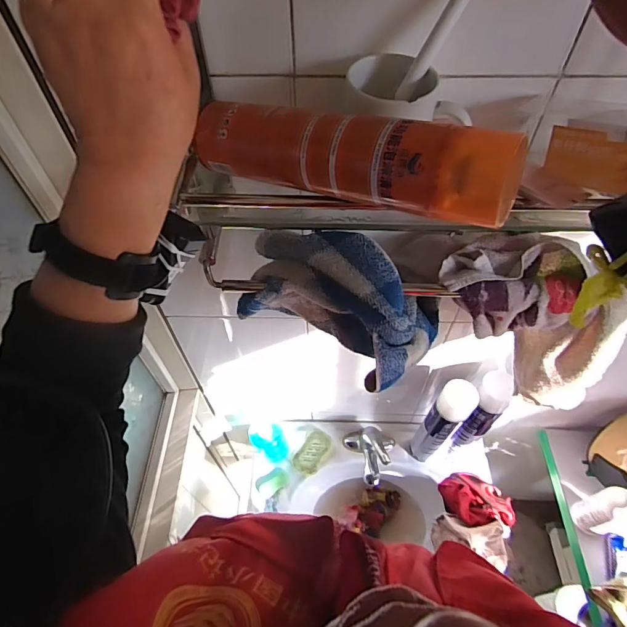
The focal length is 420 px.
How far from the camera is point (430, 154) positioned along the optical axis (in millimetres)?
281

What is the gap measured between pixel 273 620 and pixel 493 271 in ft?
1.315

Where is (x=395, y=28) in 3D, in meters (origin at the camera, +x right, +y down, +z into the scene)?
(0.071, -0.249, 0.369)

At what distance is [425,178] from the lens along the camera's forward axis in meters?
0.284

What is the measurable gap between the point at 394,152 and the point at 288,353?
0.785m

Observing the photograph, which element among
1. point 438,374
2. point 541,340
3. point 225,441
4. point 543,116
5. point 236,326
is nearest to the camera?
point 543,116

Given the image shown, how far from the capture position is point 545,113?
1.384 feet

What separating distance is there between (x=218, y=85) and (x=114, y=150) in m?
0.224

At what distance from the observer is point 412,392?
1.033 meters

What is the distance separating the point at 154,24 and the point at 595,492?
1.129 m

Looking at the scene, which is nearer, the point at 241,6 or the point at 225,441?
the point at 241,6

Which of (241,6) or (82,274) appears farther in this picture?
(241,6)

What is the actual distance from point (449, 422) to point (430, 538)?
13.33 inches

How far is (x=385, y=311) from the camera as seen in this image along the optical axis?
1.411ft

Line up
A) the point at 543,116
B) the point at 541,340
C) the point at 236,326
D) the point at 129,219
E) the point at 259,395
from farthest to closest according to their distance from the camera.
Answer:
1. the point at 236,326
2. the point at 259,395
3. the point at 541,340
4. the point at 543,116
5. the point at 129,219

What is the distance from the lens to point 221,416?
1089 mm

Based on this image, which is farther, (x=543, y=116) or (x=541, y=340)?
(x=541, y=340)

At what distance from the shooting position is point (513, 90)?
1.349ft

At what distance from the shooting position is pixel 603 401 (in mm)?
1010

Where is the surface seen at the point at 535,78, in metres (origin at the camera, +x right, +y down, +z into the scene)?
(0.211, -0.223, 0.401)

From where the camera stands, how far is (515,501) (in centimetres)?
170.9

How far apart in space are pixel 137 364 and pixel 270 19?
0.602 metres

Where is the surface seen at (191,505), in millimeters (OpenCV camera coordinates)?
(-286, 453, 995)
